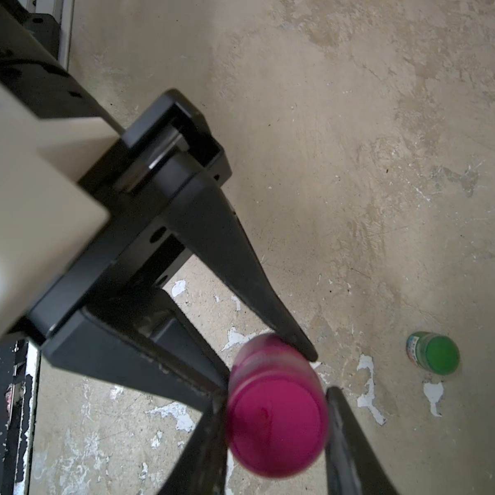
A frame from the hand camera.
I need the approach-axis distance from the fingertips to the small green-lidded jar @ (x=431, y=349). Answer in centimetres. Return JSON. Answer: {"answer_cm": 12.6}
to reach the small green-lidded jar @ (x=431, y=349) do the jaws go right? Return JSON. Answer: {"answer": true}
